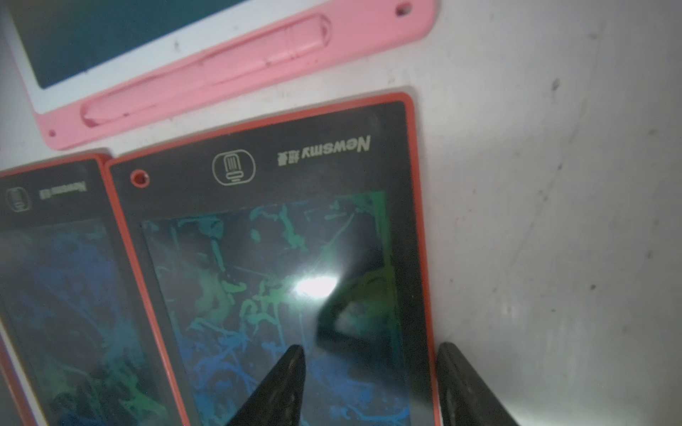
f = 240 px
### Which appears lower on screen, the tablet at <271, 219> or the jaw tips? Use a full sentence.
In the image, the jaw tips appear lower than the tablet at <271, 219>.

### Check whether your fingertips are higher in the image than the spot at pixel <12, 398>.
Yes.

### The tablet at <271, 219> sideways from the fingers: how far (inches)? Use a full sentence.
The side offset from the fingertips to the tablet at <271, 219> works out to 1.2in left.

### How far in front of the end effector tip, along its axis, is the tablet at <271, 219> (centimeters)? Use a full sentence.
The forward offset of the tablet at <271, 219> from the gripper's fingertips along the gripper's pointing direction is 2.0cm.

